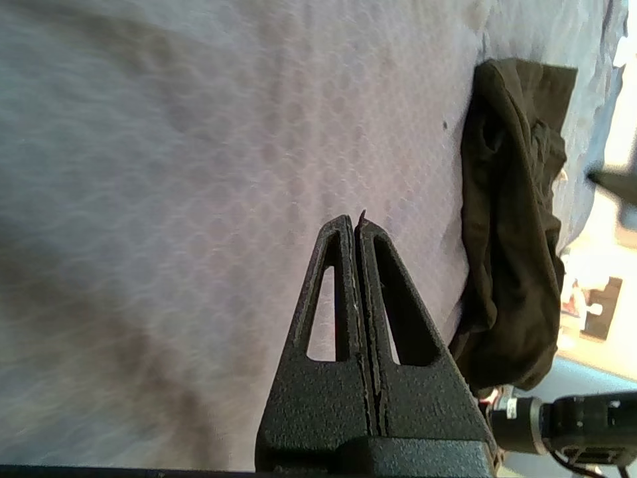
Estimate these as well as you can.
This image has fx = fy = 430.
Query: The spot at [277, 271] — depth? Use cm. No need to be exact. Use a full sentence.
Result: From the viewpoint of this photo, the spot at [277, 271] is 15 cm away.
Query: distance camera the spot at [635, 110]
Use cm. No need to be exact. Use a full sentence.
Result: The spot at [635, 110] sits 106 cm from the camera.
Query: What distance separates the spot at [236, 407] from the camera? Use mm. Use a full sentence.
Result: The distance from the camera to the spot at [236, 407] is 143 mm.
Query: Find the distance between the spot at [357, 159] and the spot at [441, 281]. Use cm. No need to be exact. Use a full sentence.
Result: The Euclidean distance from the spot at [357, 159] to the spot at [441, 281] measures 17 cm.
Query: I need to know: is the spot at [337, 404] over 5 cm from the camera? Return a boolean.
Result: true
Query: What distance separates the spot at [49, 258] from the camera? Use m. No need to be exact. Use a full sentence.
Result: From the lens, the spot at [49, 258] is about 0.09 m away.
